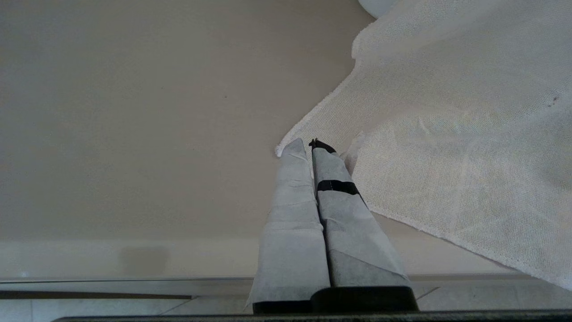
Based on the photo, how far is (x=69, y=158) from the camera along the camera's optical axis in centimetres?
20.6

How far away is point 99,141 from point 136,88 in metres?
0.047

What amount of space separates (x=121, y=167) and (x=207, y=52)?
10.5 cm

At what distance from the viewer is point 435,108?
0.179m

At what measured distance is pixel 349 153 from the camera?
7.34 inches

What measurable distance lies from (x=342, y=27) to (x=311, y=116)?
7.7 cm

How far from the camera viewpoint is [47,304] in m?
0.180

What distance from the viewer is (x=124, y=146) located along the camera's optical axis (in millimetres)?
205

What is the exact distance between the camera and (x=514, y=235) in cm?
16.2

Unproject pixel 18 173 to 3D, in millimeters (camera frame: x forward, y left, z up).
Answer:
(207, 196, -8)

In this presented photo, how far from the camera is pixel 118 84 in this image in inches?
8.57

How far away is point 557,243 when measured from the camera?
0.521 feet

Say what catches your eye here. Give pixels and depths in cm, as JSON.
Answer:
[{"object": "cloth", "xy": [447, 134], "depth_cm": 17.6}]

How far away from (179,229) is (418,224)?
0.150m

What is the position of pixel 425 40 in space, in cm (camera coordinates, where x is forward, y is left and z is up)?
(16.3, -7.9, 7.0)
